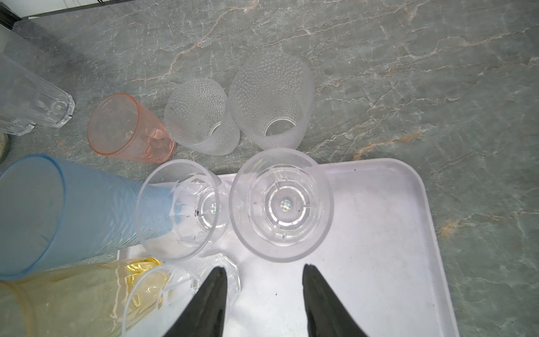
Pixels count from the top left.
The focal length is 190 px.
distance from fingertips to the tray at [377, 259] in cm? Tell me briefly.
Looks like 17.1 cm.
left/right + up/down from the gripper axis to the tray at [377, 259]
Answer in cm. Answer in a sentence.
The gripper should go 12.5 cm right and 8.7 cm down.
